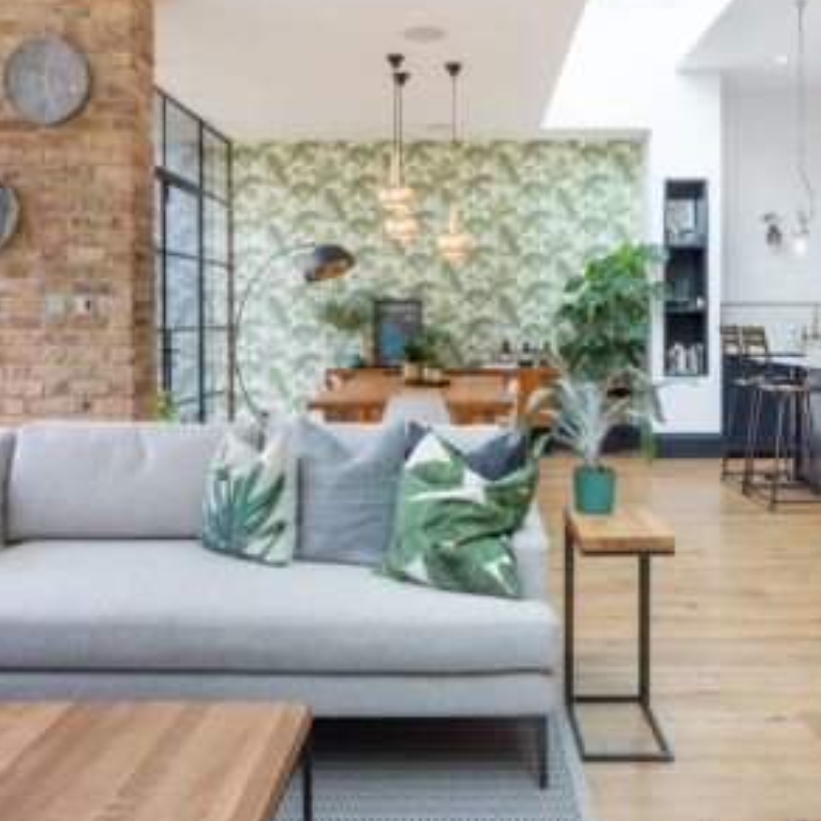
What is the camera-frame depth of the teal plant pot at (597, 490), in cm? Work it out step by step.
Edge pixels: (600, 466), (600, 515)
Real span parallel to the image plane ≈ 15.0 cm
Apparent span = 515 - 466 = 49 px
Focal length ≈ 850 px
Distance from the camera = focal length * real span / apparent span = 850 * 15.0 / 49 = 260.2 cm
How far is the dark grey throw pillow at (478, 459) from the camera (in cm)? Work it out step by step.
Edge pixels: (403, 448), (526, 459)
Real span parallel to the image plane ≈ 38.3 cm
Apparent span = sqrt((526 - 403)^2 + (459 - 448)^2) = 123 px
Distance from the camera = focal length * real span / apparent span = 850 * 38.3 / 123 = 264.7 cm
